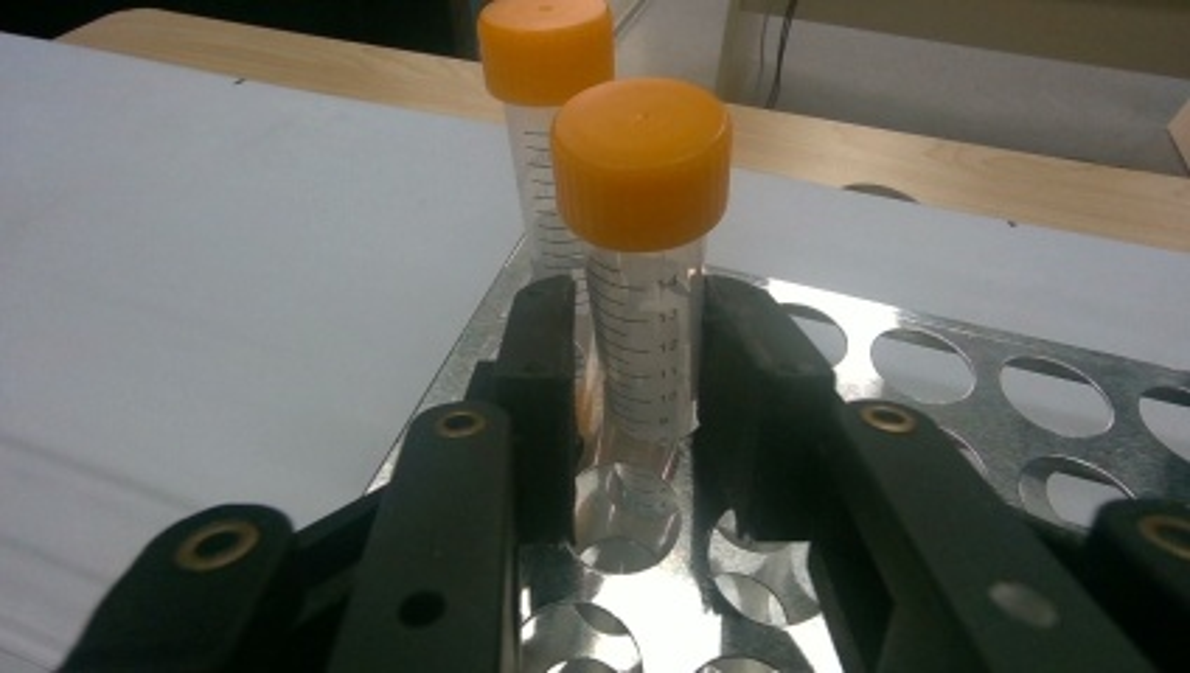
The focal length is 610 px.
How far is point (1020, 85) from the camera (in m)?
1.851
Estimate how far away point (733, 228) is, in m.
0.258
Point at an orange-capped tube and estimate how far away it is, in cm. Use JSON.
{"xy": [641, 130], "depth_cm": 6.1}
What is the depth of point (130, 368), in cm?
20.7
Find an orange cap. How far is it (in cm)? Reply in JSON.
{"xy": [548, 49], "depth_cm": 8.9}
